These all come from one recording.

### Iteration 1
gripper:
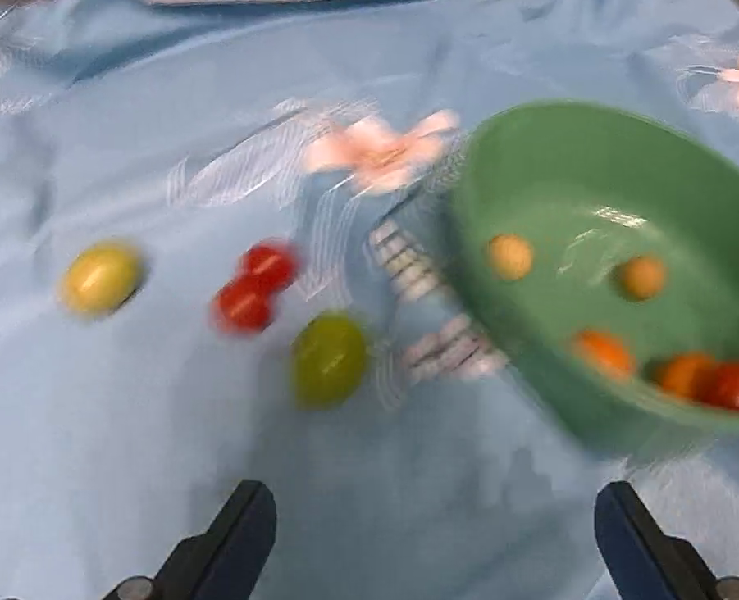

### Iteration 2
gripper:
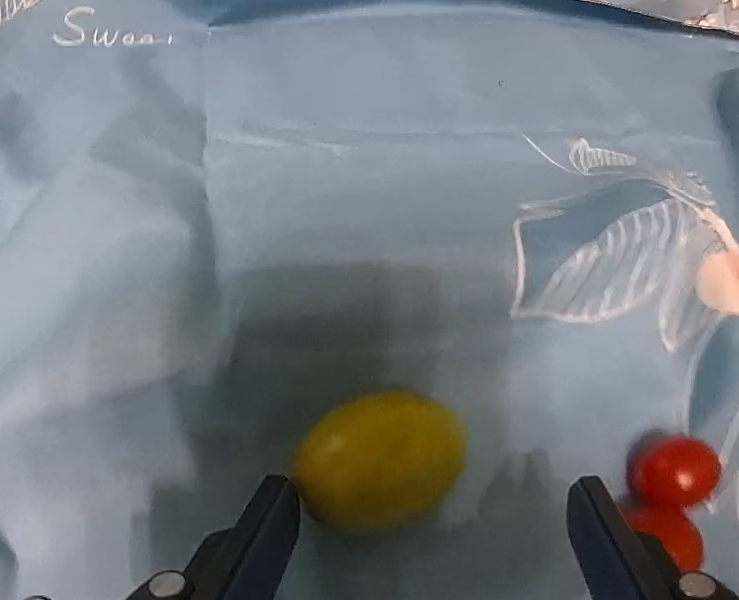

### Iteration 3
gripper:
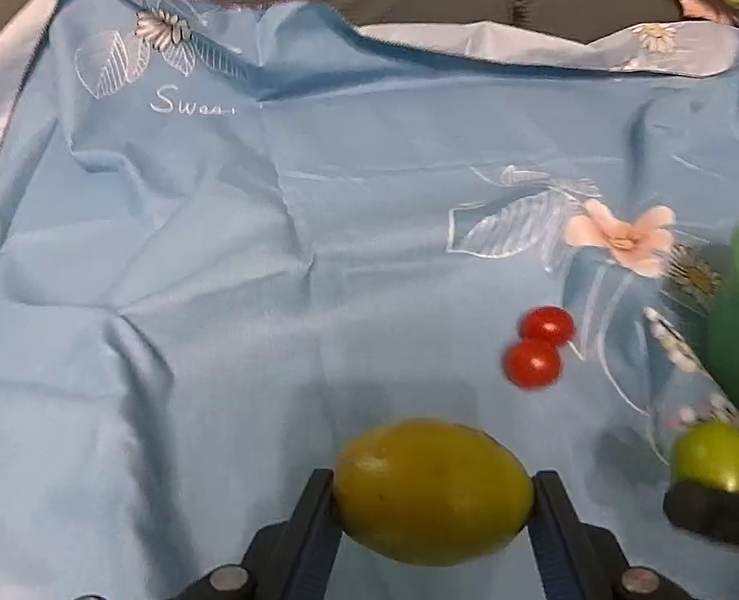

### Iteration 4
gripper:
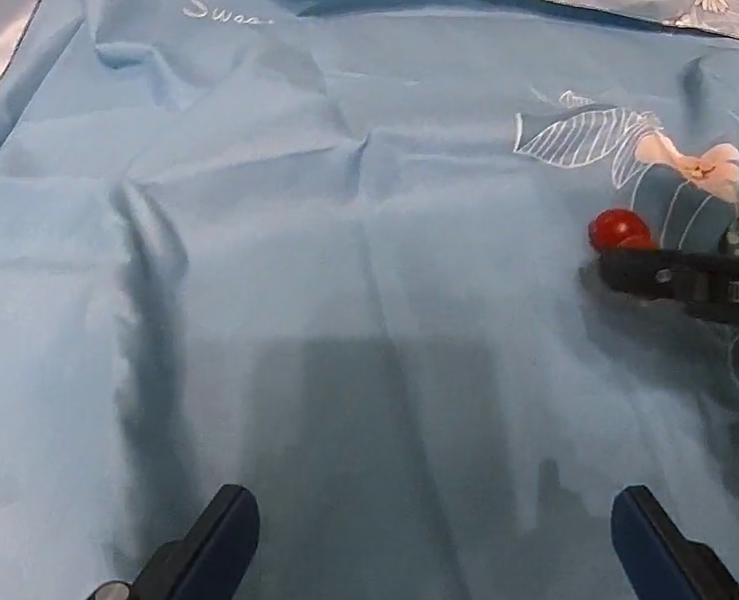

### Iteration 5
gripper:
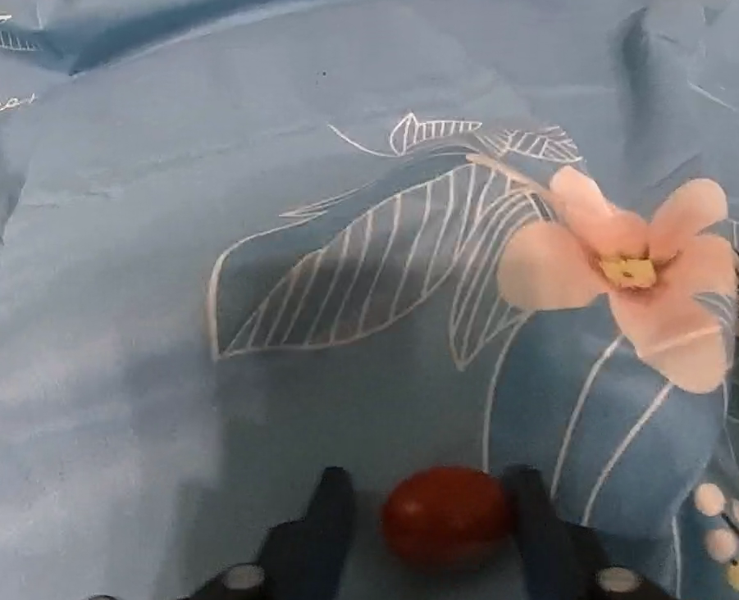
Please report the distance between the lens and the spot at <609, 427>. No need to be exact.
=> 10 centimeters.
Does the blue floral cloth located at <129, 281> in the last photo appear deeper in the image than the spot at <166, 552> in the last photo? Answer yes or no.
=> Yes.
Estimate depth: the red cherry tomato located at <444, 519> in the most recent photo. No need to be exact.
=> 10 centimeters.
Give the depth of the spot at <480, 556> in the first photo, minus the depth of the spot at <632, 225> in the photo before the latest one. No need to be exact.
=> -5 centimeters.
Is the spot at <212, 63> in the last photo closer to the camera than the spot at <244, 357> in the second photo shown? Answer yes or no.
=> No.
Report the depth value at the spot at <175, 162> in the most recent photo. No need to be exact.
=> 20 centimeters.
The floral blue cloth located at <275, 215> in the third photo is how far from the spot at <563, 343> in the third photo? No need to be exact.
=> 19 centimeters.
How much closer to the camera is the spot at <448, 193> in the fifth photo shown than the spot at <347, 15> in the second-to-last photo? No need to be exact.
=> 28 centimeters.
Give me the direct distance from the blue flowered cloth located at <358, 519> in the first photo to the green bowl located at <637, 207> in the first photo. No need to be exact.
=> 26 centimeters.
